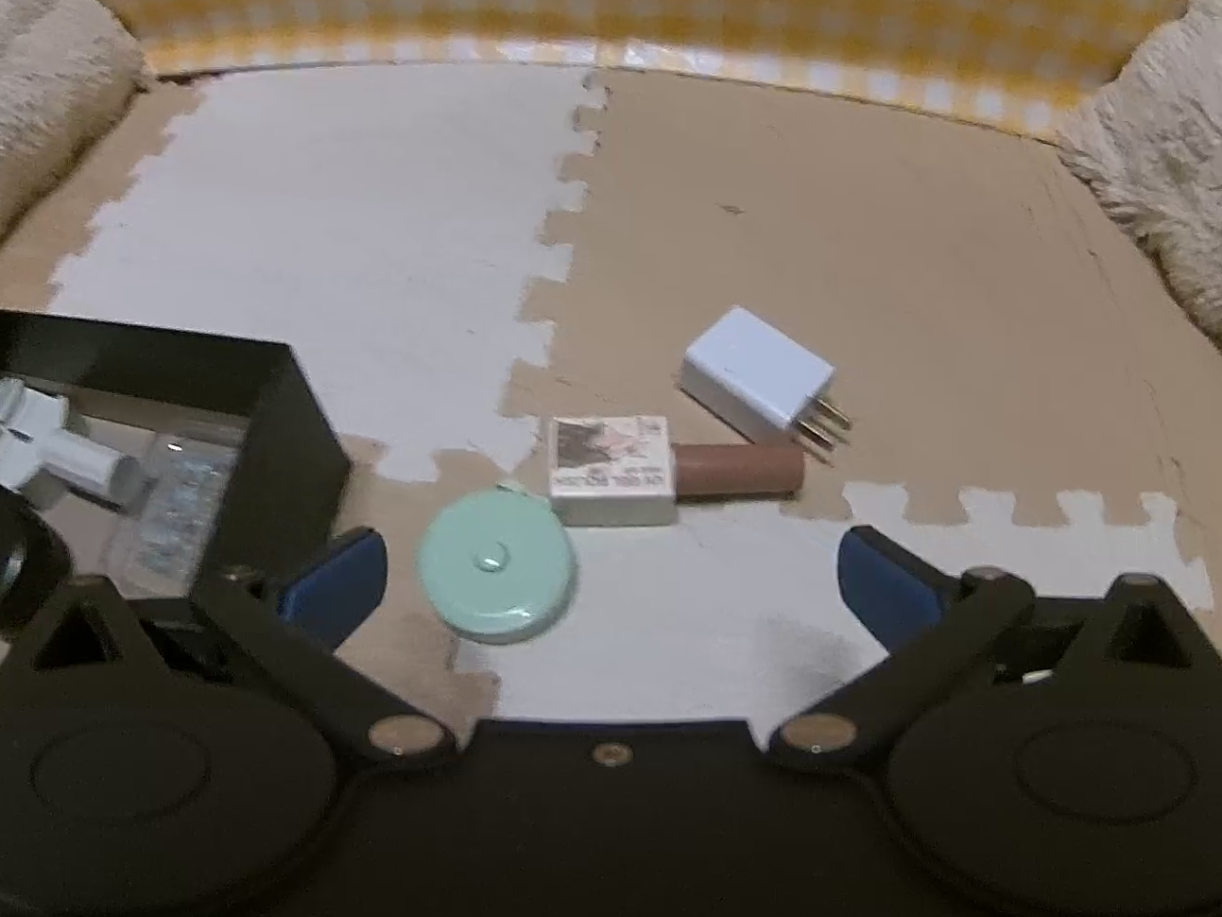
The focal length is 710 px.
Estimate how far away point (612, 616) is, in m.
0.211
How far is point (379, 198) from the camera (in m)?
0.338
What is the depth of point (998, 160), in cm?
38.2
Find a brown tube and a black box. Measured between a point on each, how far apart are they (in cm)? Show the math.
Brown tube: at (705, 468), depth ≈ 22.5 cm
Black box: at (280, 502), depth ≈ 18.4 cm
Offset in the image plane ≈ 12.6 cm
Depth offset = 22.5 - 18.4 = 4.1 cm
Straight-line distance = √(offset in the image plane² + depth offset²) = √(12.6² + 4.1²) = 13.3 cm
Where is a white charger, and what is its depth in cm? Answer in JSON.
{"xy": [763, 382], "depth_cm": 24.1}
